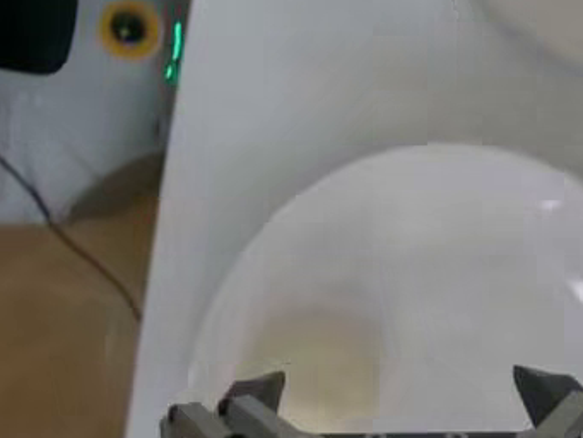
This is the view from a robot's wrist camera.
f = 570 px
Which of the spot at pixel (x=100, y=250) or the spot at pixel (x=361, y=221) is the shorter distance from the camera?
The spot at pixel (x=361, y=221)
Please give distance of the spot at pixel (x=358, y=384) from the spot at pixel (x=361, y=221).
About 100mm
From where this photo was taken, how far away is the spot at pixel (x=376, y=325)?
About 340mm
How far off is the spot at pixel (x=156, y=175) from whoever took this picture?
About 1017mm
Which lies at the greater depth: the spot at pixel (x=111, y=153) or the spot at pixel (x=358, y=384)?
The spot at pixel (x=111, y=153)
